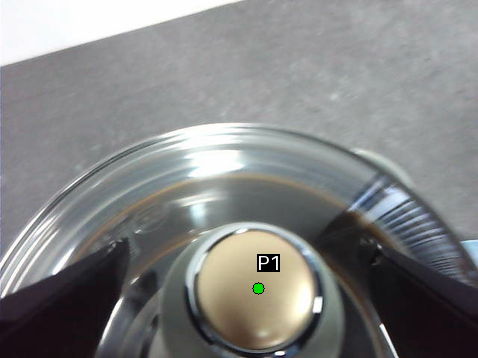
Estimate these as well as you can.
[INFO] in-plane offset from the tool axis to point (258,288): 5 millimeters right; 1 millimeter down
